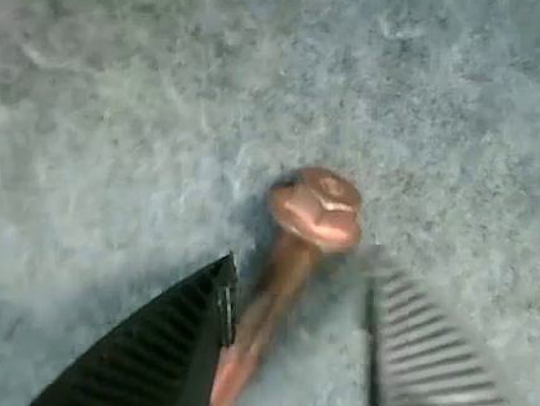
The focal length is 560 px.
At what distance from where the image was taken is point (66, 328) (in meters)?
0.136

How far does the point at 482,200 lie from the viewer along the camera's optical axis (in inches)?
4.96

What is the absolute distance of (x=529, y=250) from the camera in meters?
0.133

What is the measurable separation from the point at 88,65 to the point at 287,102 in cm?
3.9

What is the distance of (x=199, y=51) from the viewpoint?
0.353 feet

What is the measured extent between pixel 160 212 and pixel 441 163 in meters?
0.062

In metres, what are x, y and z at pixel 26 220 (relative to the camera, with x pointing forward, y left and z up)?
(0.122, 0.053, -0.004)

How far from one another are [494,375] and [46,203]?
0.093 metres

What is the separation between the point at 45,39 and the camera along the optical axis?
0.105 meters

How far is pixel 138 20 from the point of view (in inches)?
4.11

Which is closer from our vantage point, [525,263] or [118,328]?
[118,328]

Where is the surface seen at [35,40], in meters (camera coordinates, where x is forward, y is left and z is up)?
(0.105, 0.044, 0.031)

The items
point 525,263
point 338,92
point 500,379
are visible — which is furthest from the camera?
point 525,263

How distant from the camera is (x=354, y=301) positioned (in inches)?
5.38

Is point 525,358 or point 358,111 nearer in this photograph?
point 358,111

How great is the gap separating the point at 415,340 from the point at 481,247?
0.045m

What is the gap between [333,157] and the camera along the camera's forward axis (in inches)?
4.69

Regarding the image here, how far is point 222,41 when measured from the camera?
0.107 m

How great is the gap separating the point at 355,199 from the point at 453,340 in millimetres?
35

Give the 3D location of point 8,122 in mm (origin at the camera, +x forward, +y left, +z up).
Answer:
(112, 52, 16)

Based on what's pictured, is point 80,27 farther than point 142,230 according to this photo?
No

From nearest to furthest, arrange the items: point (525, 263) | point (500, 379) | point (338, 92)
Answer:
1. point (500, 379)
2. point (338, 92)
3. point (525, 263)

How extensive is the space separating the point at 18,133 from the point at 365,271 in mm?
82
